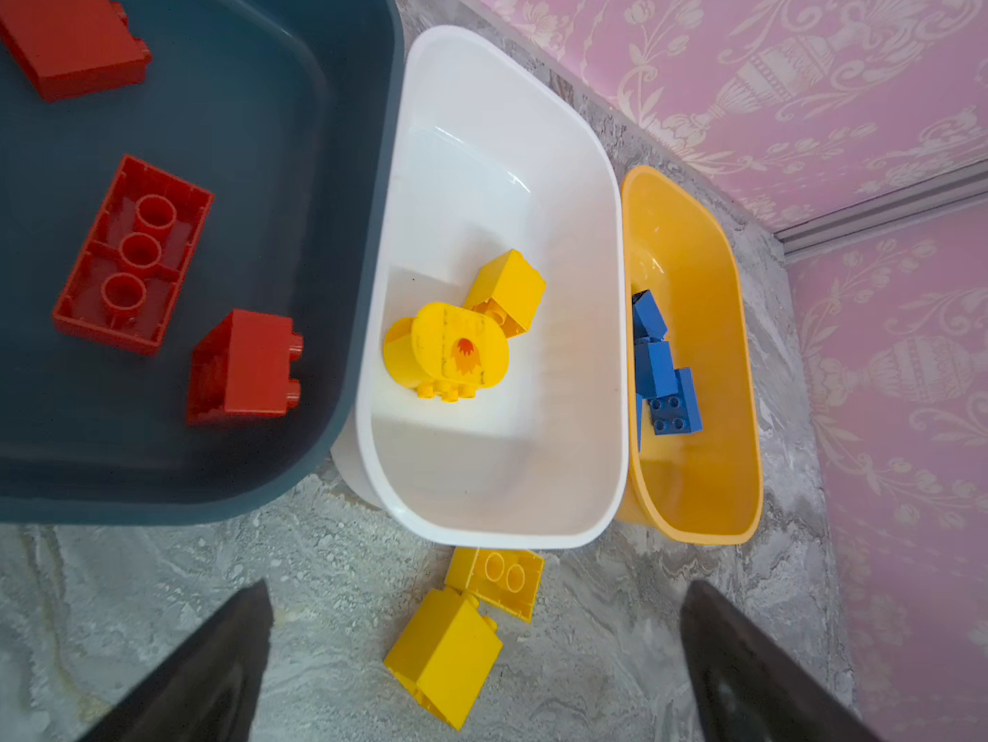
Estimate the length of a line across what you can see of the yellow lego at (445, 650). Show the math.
Real span ≈ 4.3 cm
Endpoints: (407, 625), (487, 677)
Span in pixels = √((487 − 407)² + (677 − 625)²) = 95 px
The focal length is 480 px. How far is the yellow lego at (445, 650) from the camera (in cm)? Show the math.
Distance from the camera = focal length × real span ÷ span in pixels = 480 × 4.3 ÷ 95 = 21.7 cm
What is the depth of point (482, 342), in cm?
25.8
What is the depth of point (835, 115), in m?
0.51
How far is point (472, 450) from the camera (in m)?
0.28
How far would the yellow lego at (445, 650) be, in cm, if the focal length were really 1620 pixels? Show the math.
Distance from the camera = focal length × real span ÷ span in pixels = 1620 × 4.3 ÷ 95 = 73.3 cm
